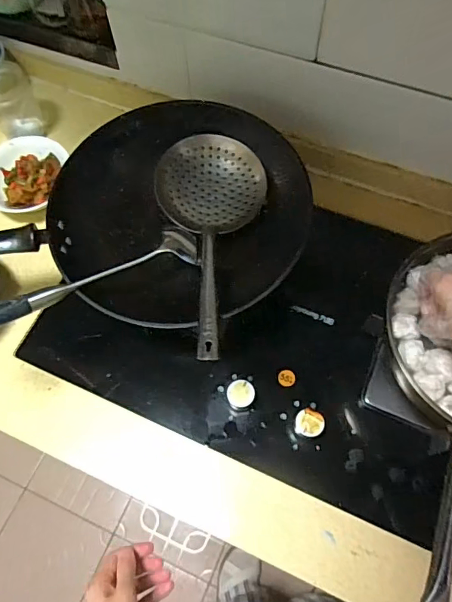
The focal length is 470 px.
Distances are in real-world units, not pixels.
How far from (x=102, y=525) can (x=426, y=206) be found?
47.58 inches

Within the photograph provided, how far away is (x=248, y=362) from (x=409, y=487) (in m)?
0.261

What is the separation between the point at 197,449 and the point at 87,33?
69.9 centimetres

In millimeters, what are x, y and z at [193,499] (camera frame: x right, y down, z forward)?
(-43, 265, 623)

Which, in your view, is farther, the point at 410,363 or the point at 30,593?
the point at 30,593

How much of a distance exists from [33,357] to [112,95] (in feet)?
1.599

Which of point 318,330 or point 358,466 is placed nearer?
point 358,466

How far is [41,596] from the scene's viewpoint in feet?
4.227

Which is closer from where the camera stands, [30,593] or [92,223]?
[92,223]

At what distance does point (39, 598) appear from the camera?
1.289m

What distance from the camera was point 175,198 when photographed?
64.4cm

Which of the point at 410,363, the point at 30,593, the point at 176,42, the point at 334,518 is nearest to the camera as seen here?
the point at 410,363

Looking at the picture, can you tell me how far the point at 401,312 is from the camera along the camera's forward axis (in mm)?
556

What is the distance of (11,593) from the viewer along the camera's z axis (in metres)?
1.287

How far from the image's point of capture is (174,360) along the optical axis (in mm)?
643

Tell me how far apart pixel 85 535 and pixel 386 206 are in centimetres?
121.4

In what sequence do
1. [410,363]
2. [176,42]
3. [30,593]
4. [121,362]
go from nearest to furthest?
[410,363]
[121,362]
[176,42]
[30,593]

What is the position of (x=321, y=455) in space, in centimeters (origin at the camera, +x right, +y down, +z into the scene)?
(12.7, 20.4, 61.8)

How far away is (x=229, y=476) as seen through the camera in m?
0.626

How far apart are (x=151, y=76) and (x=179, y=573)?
1242mm

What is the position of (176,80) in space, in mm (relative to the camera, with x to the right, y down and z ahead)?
(-85, -380, 802)

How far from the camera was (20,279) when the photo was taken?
0.723 meters

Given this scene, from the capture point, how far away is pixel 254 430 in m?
0.628
